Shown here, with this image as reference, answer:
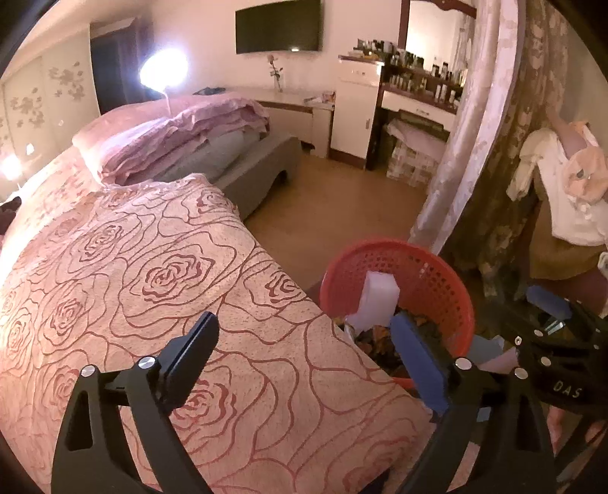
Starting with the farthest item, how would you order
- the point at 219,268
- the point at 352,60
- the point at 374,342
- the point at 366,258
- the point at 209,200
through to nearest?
the point at 352,60 → the point at 366,258 → the point at 209,200 → the point at 374,342 → the point at 219,268

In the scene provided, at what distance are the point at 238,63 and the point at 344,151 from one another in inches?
62.13

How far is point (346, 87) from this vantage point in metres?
1.189

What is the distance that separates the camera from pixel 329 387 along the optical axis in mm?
153

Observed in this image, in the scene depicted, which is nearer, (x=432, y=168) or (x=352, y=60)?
(x=352, y=60)

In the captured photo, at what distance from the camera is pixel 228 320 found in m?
0.186

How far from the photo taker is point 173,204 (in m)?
0.288

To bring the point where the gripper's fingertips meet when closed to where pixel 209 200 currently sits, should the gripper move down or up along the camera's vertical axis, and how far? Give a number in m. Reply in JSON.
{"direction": "up", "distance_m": 0.106}

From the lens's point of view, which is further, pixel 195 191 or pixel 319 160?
pixel 319 160

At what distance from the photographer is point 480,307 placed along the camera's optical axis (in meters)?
0.841

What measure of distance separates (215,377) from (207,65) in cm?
306.8

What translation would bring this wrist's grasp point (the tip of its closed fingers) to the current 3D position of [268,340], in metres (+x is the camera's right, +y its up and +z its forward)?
(-0.027, -0.035, 0.046)

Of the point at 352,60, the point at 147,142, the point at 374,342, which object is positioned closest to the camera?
the point at 374,342

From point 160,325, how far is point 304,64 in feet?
7.097

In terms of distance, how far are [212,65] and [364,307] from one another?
9.645 ft

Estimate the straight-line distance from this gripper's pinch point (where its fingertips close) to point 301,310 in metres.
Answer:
0.067

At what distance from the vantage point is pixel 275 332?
0.597 feet

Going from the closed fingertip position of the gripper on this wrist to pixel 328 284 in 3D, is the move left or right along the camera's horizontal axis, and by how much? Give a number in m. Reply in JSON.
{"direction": "right", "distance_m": 0.029}

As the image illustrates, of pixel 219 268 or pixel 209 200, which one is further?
pixel 209 200

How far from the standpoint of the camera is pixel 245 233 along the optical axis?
0.844 feet

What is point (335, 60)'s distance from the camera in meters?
1.400

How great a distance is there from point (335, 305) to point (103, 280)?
0.292m

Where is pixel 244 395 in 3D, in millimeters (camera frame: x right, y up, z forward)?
(-43, -104, 145)

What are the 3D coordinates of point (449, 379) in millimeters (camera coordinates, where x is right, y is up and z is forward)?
(50, -43, 60)

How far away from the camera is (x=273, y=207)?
1.223 metres

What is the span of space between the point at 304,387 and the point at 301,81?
2.203m

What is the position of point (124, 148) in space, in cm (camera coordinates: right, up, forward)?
(-61.8, 36.1, 56.9)
